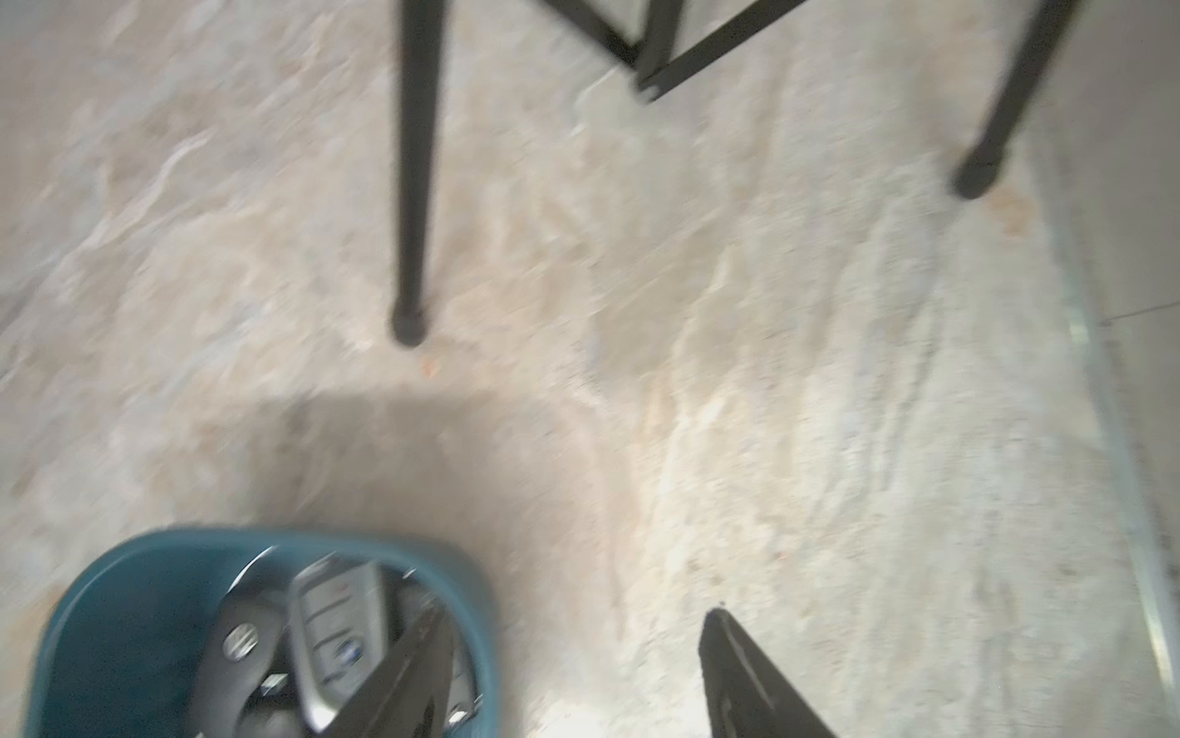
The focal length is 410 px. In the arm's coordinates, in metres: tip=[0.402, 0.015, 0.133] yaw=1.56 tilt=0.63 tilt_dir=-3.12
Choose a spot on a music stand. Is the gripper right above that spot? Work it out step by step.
Music stand: pixel (409, 191)
Spot straight below the gripper: (579, 536)
Offset right in the picture ≈ -0.062 m
Offset up in the picture ≈ 0.124 m
Picture right, in the arm's axes = (cos(yaw), sin(yaw)) = (cos(1.56), sin(1.56)) = (0.011, 1.000)
Picture up, in the arm's axes = (-sin(yaw), cos(yaw)) = (-1.000, 0.011)
Move = offset right · picture right + offset up · picture up = -0.062 · (0.011, 1.000) + 0.124 · (-1.000, 0.011) = (-0.125, -0.061) m
Goal = tip + move = (0.402, 0.015) + (-0.125, -0.061) = (0.277, -0.046) m
Length of the move = √((-0.125)² + (-0.061)²) = 0.139 m
Lined up (within 0.02 m)? 0.139 ≥ 0.02, so no
